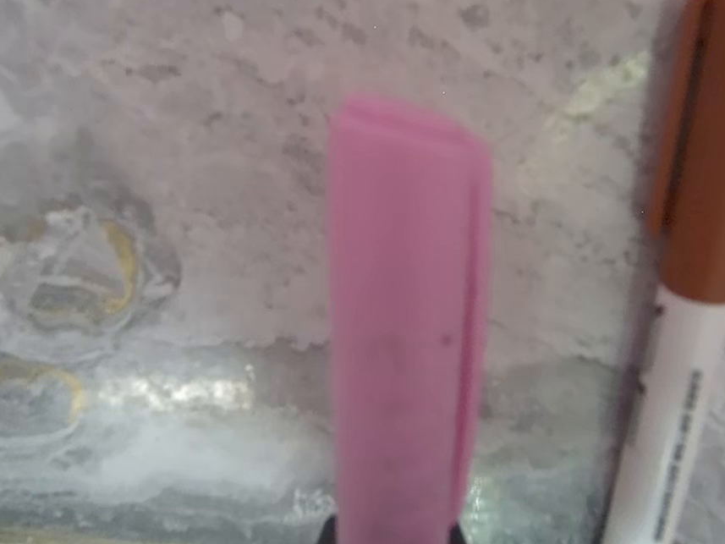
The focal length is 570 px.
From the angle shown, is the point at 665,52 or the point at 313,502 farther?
the point at 313,502

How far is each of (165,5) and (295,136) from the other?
0.077ft

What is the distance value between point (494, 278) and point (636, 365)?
29 mm

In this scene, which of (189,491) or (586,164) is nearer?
(586,164)

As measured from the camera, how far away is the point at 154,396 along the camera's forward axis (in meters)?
0.099

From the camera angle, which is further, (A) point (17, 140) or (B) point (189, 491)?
(B) point (189, 491)

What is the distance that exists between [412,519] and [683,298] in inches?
1.93

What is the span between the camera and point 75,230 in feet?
0.287

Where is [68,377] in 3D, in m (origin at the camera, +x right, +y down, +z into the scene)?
(-0.049, 0.016, 0.098)

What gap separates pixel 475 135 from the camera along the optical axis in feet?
0.258

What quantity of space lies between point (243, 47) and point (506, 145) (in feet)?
0.128

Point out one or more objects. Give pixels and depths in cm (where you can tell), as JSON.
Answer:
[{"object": "brown cap", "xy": [710, 217], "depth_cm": 7.4}, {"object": "pink pen", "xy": [403, 342]}]

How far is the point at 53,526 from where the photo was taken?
112 millimetres

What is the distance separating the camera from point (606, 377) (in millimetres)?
96

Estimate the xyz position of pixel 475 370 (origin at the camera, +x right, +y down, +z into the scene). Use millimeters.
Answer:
(19, 15, 94)

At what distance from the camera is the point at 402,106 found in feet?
0.256

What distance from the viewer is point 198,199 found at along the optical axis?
0.085 m

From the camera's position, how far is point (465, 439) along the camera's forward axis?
9.9cm
